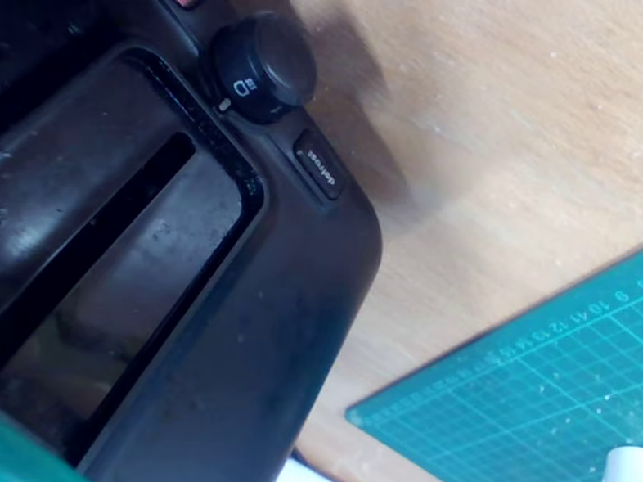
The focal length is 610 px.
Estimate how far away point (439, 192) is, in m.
0.310
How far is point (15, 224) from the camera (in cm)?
15.6
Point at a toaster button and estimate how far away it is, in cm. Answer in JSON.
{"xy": [317, 165], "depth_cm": 24.8}
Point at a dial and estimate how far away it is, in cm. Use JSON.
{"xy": [264, 58], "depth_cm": 21.0}
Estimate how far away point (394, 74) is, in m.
0.270
